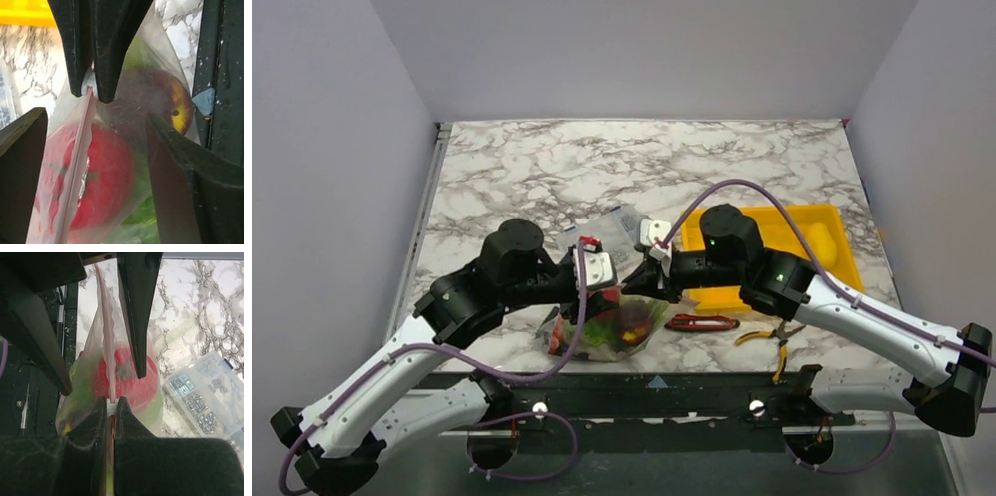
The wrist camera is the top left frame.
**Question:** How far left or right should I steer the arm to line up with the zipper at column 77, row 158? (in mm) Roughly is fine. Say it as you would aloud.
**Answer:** left: seven millimetres

